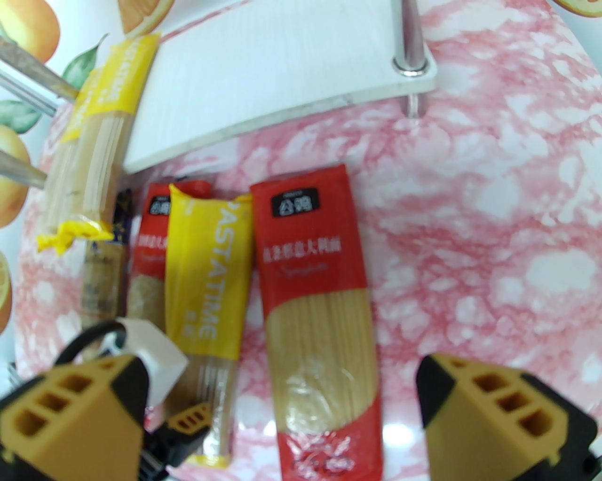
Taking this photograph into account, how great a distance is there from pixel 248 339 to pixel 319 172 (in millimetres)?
159

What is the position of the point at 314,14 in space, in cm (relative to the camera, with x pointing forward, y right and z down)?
(25.7, 3.2, -21.4)

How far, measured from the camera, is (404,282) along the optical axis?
0.231 meters

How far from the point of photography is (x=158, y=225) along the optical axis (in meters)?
0.301

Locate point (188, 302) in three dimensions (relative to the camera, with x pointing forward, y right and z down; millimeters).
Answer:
(260, -81, 65)

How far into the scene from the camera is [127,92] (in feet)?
1.011

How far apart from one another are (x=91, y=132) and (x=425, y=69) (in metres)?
0.339

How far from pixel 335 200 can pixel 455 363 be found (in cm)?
18.0

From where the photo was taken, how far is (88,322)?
318 millimetres

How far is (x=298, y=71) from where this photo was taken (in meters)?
0.243

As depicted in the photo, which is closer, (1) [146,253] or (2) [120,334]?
(2) [120,334]

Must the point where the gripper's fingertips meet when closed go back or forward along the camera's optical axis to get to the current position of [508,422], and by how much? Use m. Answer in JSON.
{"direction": "back", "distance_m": 0.047}

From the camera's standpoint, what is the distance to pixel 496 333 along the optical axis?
0.189 m

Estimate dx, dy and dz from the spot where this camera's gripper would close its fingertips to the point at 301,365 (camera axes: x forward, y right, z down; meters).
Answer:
(0.127, 0.012, 0.053)

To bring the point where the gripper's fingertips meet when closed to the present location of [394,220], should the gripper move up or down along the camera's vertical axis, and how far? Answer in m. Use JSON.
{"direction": "up", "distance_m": 0.055}

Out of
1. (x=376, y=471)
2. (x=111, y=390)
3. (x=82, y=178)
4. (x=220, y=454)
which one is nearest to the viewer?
(x=111, y=390)

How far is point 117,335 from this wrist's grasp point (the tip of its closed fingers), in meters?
0.113

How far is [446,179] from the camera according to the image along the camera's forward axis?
236 mm

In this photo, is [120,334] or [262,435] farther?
[262,435]

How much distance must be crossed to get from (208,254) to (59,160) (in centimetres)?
25.1

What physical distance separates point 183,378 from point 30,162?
79.7cm

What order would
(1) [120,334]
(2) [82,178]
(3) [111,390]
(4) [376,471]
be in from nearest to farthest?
(3) [111,390], (1) [120,334], (4) [376,471], (2) [82,178]

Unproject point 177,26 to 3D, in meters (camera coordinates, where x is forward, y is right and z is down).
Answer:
(0.483, -0.203, -0.391)

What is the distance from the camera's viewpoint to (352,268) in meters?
0.231

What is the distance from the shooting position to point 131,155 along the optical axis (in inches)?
11.81

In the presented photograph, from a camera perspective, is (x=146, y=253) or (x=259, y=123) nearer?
(x=259, y=123)

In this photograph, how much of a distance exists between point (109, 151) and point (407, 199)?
0.960ft
